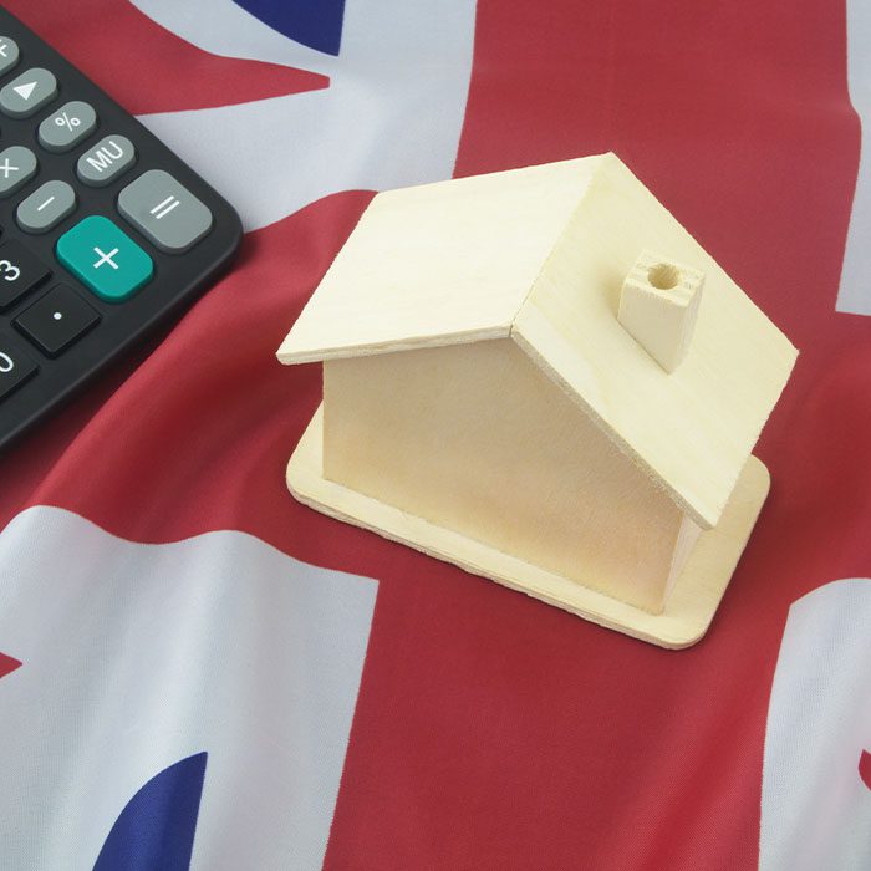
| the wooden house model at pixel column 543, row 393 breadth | 0.090 metres. |
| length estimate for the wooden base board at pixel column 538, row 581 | 0.085 metres. |
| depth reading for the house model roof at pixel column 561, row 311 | 0.361 metres. |
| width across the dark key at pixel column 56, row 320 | 0.014 metres. |
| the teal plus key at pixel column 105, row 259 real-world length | 0.018 metres. |
